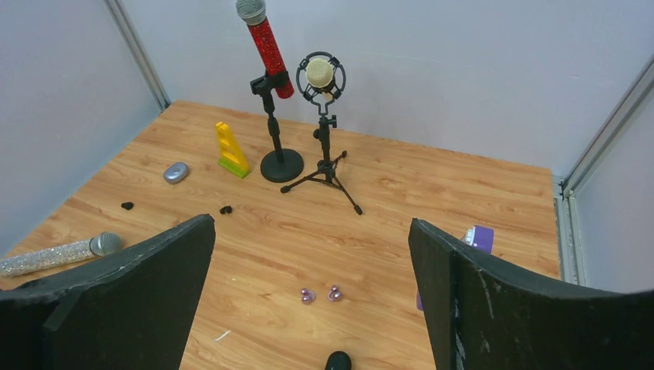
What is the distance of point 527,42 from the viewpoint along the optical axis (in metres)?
0.614

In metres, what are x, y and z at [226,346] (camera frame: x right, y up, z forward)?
(-0.167, -0.281, 0.566)

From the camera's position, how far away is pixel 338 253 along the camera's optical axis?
0.672 meters

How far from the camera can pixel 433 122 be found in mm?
809

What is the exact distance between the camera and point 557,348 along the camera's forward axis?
56 mm

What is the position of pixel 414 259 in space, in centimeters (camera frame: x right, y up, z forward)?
(3.8, -3.2, 13.9)

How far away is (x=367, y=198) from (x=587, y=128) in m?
0.482

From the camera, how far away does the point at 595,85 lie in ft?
2.048

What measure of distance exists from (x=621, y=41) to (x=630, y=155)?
0.652ft

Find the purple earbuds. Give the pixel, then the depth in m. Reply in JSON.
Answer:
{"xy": [336, 295], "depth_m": 0.607}

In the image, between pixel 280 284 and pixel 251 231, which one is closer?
pixel 280 284

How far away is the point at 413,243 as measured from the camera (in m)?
0.140

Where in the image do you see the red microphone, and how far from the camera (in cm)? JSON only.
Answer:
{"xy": [266, 38], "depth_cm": 60.7}

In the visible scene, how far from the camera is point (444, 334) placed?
0.339 feet

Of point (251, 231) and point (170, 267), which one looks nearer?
point (170, 267)

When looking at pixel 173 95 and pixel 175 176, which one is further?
pixel 173 95

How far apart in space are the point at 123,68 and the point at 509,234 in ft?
3.589

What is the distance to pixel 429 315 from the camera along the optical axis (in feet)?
0.391

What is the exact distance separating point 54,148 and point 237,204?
50.1 cm
